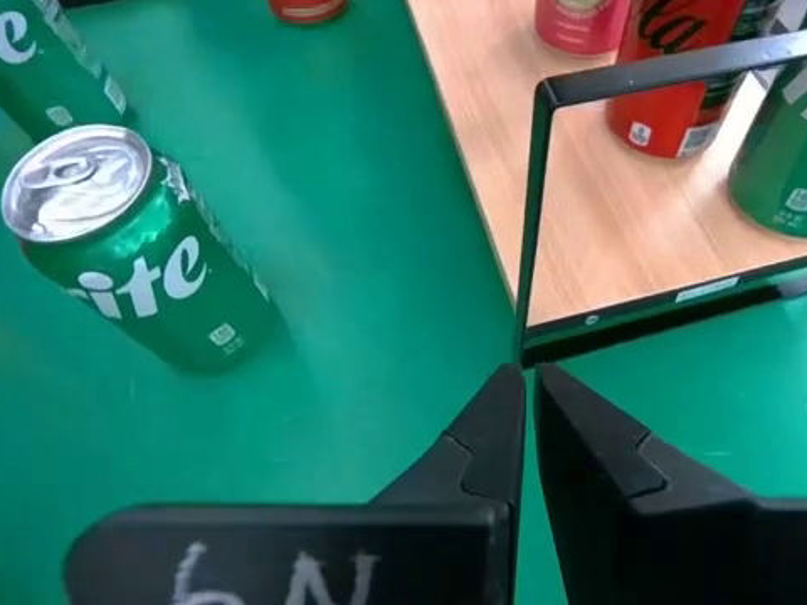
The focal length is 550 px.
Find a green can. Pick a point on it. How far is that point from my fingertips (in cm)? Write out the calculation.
Where the fingertips would meet: pixel (539, 391), depth ≈ 10.9 cm
Green can: pixel (121, 252), depth ≈ 20.1 cm
Forward = object depth − fingertip depth = 20.1 − 10.9 = 9.2 cm
Right of the fingertips ≈ -14.5 cm
Down from the fingertips ≈ -3.5 cm
Distance = √(forward² + right² + down²) = √(9.2² + (-14.5)² + (-3.5)²) = 17.5 cm
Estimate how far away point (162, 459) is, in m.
0.271
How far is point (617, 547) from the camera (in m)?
0.063
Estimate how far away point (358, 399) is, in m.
0.286
